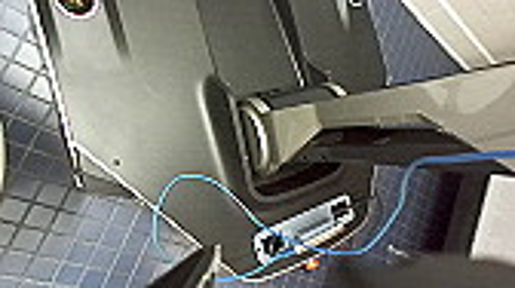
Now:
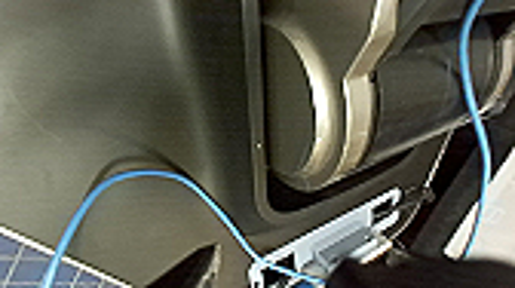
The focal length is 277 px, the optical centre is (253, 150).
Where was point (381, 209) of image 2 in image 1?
[339, 206]
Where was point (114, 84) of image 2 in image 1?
[185, 137]
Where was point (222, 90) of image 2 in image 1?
[227, 134]
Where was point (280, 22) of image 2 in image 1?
[245, 105]
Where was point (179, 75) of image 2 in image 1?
[209, 131]
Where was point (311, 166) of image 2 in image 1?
[265, 156]
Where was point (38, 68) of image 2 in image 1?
[160, 133]
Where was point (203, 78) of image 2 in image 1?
[220, 131]
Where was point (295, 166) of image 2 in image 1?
[260, 159]
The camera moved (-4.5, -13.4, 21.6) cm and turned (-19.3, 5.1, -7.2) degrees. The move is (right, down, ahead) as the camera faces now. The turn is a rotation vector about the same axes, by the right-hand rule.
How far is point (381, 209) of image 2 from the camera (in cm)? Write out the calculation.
Match in image 1: (339, 206)
Lens distortion: small
With the camera's turn undone = (339, 206) rotated by (19.3, -5.1, 7.2) degrees = (310, 120)
Disparity in y = 120 - 209 = -89 px
Pixels from centre = 120 - 150 = -30 px
Depth = (focal length × move down - pixels from centre × move ahead) / disparity = (277 × (-13.4) - (-30) × 21.6) / (-89) = (-3711.8 - (-648)) / (-89) = -3063.8 / (-89) = 34.4 cm
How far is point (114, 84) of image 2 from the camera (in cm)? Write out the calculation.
Match in image 1: (185, 137)
Lens distortion: small
With the camera's turn undone = (185, 137) rotated by (19.3, -5.1, 7.2) degrees = (160, 25)
Disparity in y = 25 - 84 = -59 px
Pixels from centre = 25 - 150 = -125 px
Depth = (focal length × move down - pixels from centre × move ahead) / disparity = (277 × (-13.4) - (-125) × 21.6) / (-59) = (-3711.8 - (-2700)) / (-59) = -1011.8 / (-59) = 17.1 cm
